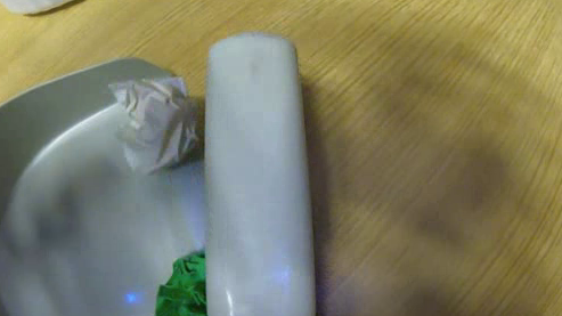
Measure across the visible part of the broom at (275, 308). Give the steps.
True span ≈ 3.4 cm
Edges: (209, 312), (315, 307)
Span in the image = √((315 - 209)² + (312 - 307)²) = 106 px
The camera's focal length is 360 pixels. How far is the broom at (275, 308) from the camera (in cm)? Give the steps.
Depth = focal length × true span / span in the image = 360 × 3.4 / 106 = 11.5 cm
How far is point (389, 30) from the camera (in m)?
0.176
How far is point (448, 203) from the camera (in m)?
0.147
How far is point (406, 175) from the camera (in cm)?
15.5
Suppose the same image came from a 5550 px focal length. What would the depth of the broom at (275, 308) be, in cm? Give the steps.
Depth = focal length × true span / span in the image = 5550 × 3.4 / 106 = 178.0 cm
